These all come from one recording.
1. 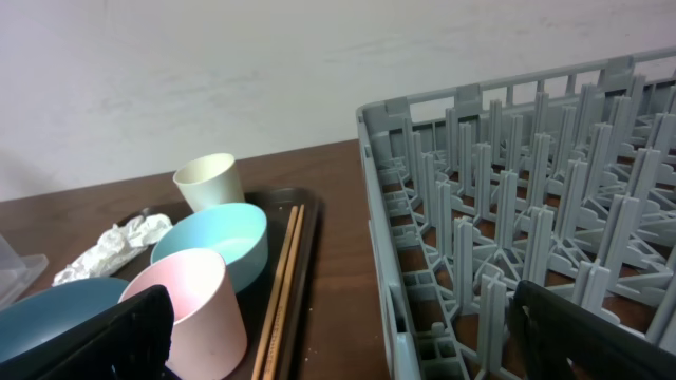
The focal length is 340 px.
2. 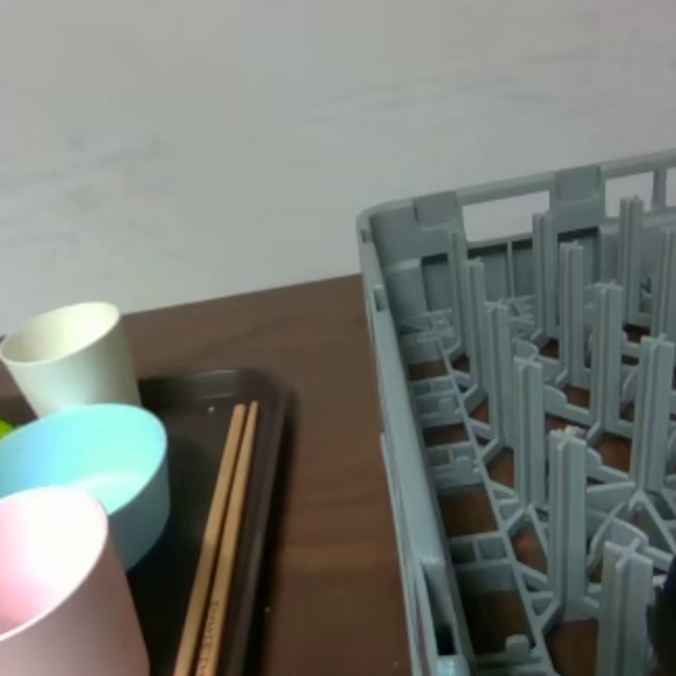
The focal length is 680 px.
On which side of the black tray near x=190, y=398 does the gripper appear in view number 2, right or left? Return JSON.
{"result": "right"}
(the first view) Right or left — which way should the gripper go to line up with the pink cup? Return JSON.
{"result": "left"}
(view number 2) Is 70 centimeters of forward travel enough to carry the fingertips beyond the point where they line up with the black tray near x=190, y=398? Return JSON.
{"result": true}
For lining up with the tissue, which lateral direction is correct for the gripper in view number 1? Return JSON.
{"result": "left"}
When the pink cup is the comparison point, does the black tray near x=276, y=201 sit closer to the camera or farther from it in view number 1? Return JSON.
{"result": "farther"}
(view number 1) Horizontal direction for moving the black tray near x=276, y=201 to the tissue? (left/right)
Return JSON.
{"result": "left"}
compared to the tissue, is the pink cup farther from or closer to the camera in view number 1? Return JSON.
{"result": "closer"}
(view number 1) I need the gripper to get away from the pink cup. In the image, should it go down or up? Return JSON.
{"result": "up"}
